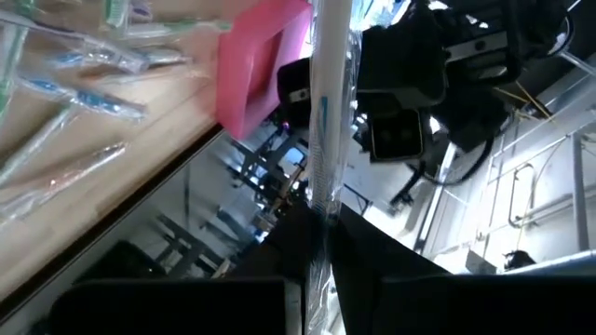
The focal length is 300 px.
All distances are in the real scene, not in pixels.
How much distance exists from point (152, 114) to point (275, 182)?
325.6 cm

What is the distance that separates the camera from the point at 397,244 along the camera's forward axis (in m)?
0.072

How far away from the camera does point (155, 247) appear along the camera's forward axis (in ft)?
10.772

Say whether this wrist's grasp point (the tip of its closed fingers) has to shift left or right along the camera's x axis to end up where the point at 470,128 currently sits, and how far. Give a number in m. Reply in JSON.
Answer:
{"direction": "right", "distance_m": 0.149}

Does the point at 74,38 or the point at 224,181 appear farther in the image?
the point at 224,181

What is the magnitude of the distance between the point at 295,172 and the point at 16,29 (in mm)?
3388

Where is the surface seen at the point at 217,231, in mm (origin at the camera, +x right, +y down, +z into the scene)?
(-1071, 894, 4089)

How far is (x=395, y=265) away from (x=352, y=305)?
0.022 metres

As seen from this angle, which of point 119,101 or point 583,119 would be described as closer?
point 119,101

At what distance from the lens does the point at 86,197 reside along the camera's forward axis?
16.34 inches

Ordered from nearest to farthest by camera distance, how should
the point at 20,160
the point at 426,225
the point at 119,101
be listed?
the point at 20,160 → the point at 119,101 → the point at 426,225

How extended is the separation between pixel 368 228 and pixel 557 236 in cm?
401.8

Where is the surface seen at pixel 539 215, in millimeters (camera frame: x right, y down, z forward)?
(2712, 563, 3345)

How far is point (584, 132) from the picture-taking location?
348.5 cm

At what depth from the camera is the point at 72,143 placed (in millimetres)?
335

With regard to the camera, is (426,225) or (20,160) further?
(426,225)

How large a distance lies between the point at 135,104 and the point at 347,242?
1.287ft

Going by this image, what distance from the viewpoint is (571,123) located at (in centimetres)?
380.5

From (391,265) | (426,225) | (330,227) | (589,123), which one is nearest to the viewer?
(391,265)

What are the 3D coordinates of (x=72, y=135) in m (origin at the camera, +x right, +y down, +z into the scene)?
(-0.246, -0.032, 0.328)

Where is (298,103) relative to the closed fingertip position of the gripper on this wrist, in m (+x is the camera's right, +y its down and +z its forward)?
(-0.009, -0.076, 0.177)

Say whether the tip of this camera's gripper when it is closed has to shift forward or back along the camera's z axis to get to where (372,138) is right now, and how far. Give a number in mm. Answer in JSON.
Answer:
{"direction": "forward", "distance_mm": 165}

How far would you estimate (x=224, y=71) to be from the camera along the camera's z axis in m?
0.504

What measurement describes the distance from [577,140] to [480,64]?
173.28 inches

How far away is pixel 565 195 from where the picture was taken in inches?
126.06

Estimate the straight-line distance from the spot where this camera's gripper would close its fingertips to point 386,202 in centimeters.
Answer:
481.7

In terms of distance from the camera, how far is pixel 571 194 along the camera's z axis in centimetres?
315.4
